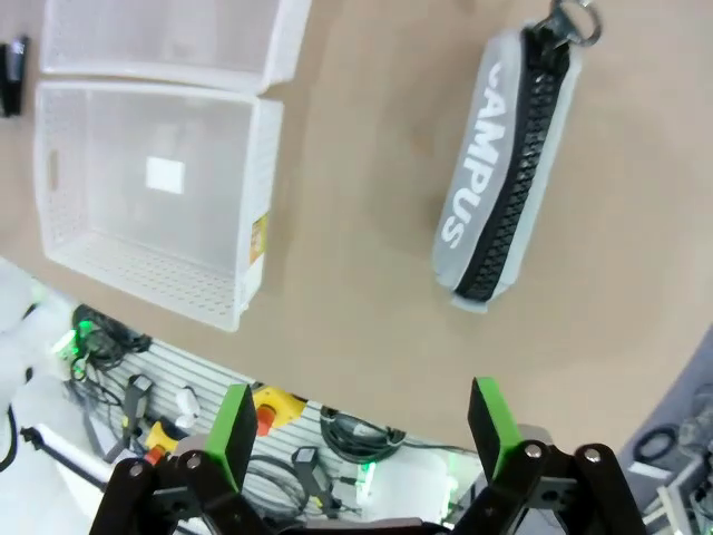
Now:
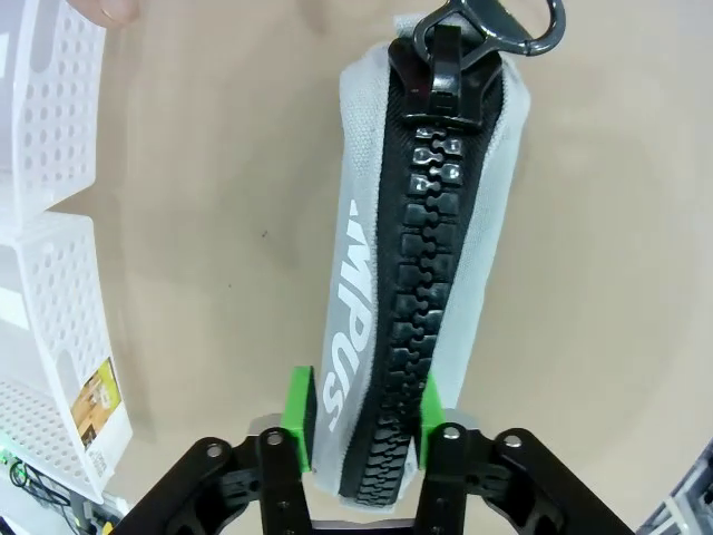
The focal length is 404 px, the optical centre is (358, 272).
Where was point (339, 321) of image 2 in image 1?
[461, 182]
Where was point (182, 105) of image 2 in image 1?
[373, 40]
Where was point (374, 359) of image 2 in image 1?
[509, 167]
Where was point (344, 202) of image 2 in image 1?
[474, 112]
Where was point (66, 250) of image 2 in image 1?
[272, 117]
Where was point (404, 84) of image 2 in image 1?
[531, 49]
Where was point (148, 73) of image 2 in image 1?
[350, 15]
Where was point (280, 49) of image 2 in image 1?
[443, 20]
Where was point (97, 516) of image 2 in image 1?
[146, 417]
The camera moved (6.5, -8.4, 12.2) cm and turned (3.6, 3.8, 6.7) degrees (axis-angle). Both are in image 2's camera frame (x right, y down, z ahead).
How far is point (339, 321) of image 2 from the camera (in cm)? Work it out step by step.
In image 1: (461, 182)
Lens distortion: small
With the camera's turn undone = (461, 182) rotated by (-3.6, -3.8, -6.7) degrees = (422, 200)
Disparity in y = 200 - 321 = -121 px
Pixels from centre = 200 - 272 = -72 px
Depth = (focal length × move down - pixels from centre × move ahead) / disparity = (404 × (-8.4) - (-72) × 12.2) / (-121) = (-3393.6 - (-878.4)) / (-121) = -2515.2 / (-121) = 20.8 cm
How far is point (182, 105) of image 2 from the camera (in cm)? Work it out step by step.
In image 1: (373, 40)
Lens distortion: too large to triangulate
Depth by eye ≈ 18.8 cm
